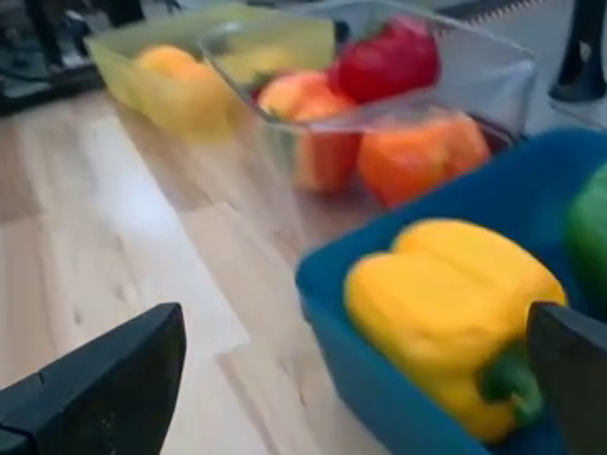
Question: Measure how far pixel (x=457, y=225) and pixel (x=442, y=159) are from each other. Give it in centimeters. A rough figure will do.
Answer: 11 cm

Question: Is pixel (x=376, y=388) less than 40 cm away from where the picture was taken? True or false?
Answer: True.

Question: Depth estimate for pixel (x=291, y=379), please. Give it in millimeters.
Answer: That's 243 mm.

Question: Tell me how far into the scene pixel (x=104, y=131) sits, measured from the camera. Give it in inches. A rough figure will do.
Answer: Estimated at 21 in.

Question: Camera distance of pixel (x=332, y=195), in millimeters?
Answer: It's about 369 mm away.

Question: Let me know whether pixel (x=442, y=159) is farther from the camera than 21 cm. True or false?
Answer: True.

